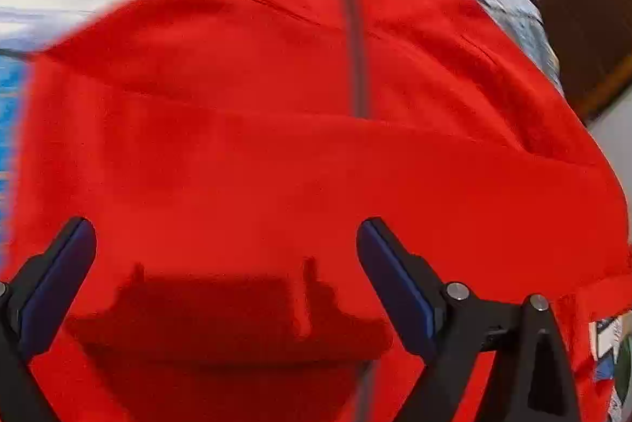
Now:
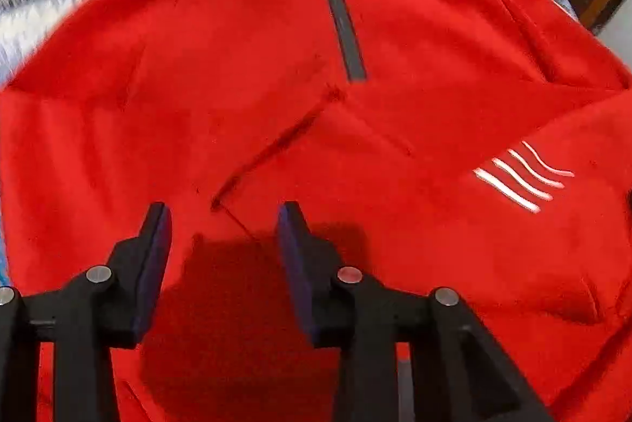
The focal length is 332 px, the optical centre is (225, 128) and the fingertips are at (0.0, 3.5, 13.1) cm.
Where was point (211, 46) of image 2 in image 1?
[243, 62]
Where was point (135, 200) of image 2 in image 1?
[149, 181]
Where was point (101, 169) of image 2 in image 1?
[122, 147]
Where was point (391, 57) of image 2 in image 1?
[395, 104]
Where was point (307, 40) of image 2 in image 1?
[327, 76]
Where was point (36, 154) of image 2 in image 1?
[62, 120]
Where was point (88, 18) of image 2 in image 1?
[136, 12]
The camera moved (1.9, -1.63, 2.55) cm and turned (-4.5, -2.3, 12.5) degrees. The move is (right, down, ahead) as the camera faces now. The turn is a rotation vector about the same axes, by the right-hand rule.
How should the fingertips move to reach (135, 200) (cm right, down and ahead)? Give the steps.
Same point in image 1: (149, 181)
Lens distortion: small
Corrected for the turn = (149, 181) rotated by (4.5, 2.3, -12.5) degrees = (174, 168)
Shift in x = 174 - 135 = 39 px
Pixels from centre = 174 - 225 = -51 px
Depth = (focal length · move right - pixels from centre · move ahead) / shift = (332 · 1.9 - (-51) · 2.55) / 39 = (630.8 - (-130.05)) / 39 = 760.85 / 39 = 19.5 cm
Right of the camera ≈ -5.5 cm
Down from the camera ≈ 4.4 cm
From the fingertips = (right, down, depth) - fingertips = (-5.5, 4.4, 19.5) - (0.0, 3.5, 13.1) = (-5.5, 0.9, 6.4) cm
Would the fingertips close on that exact spot? no
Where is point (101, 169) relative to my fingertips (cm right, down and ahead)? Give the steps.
Same point in image 1: (122, 147)
Lens distortion: too large to triangulate
Depth ≈ 20.6 cm
Right of the camera ≈ -8.1 cm
Down from the camera ≈ 2.6 cm
From the fingertips = (right, down, depth) - fingertips = (-8.1, 2.6, 20.6) - (0.0, 3.5, 13.1) = (-8.1, -0.9, 7.5) cm
Would the fingertips close on that exact spot? no
